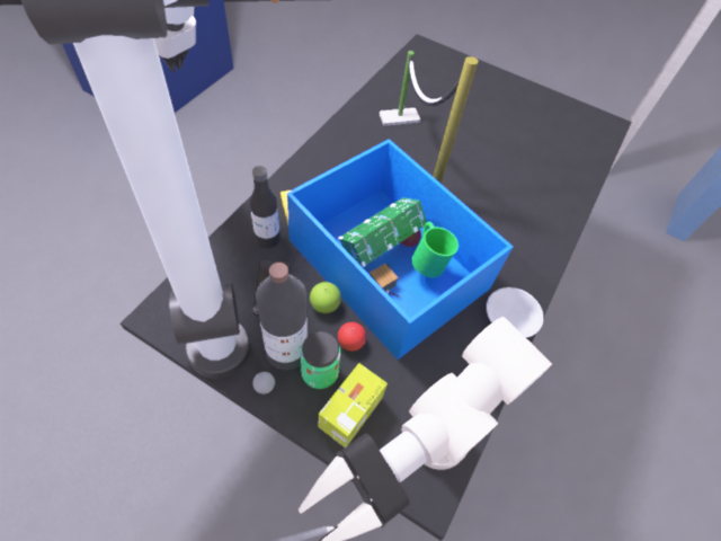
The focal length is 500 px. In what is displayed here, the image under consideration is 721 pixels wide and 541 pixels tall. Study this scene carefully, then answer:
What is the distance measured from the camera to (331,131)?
1.467m

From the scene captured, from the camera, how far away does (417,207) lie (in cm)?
115.2

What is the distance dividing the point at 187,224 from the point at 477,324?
2.299 feet

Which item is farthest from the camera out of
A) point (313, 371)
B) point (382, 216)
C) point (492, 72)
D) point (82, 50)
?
point (492, 72)

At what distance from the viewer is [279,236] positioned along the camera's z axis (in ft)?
4.031

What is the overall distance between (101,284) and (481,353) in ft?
6.083

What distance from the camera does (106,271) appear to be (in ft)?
6.994

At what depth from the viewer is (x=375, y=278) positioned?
114.8 centimetres

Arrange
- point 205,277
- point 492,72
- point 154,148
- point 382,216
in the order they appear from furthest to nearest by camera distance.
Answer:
1. point 492,72
2. point 382,216
3. point 205,277
4. point 154,148

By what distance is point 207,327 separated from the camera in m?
0.886

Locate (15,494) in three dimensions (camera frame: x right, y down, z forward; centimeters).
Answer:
(-112.8, 73.1, 164.2)

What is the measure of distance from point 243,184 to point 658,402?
2.048 meters

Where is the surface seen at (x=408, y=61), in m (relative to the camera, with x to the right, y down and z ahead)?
(0.129, -0.562, 1.352)

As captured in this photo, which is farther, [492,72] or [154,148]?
[492,72]

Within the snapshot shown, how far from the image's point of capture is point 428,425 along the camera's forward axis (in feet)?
2.301

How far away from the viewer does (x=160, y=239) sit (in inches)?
27.99

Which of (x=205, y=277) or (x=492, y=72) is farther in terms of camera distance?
(x=492, y=72)

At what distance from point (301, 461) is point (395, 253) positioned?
3.076 feet

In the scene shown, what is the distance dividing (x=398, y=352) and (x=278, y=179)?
587mm

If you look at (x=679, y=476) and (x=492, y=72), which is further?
(x=679, y=476)

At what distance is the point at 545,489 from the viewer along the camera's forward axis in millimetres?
1778

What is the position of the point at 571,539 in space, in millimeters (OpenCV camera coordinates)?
(713, 907, 1696)

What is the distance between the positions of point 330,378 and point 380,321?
155 millimetres
